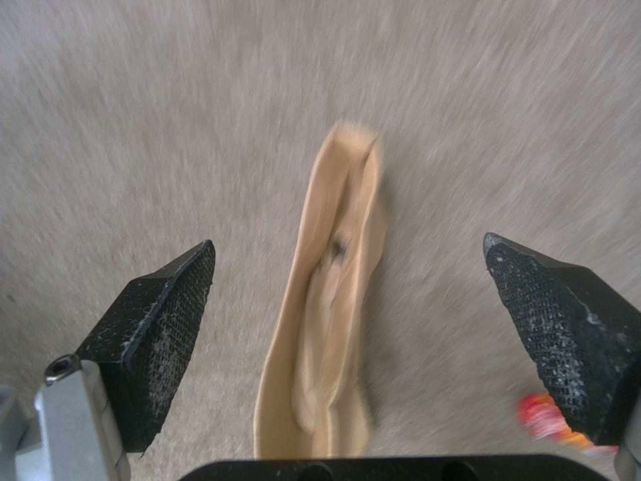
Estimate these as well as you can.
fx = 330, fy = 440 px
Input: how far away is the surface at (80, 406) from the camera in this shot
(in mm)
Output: approx. 62 millimeters
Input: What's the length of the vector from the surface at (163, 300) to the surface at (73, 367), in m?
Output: approx. 0.022 meters
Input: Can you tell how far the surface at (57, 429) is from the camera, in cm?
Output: approx. 6.0 centimeters
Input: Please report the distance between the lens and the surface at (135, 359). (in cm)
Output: approx. 7.3 centimeters
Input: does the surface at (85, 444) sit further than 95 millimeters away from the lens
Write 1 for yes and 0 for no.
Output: 0
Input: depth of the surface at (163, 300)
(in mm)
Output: approx. 85 millimeters
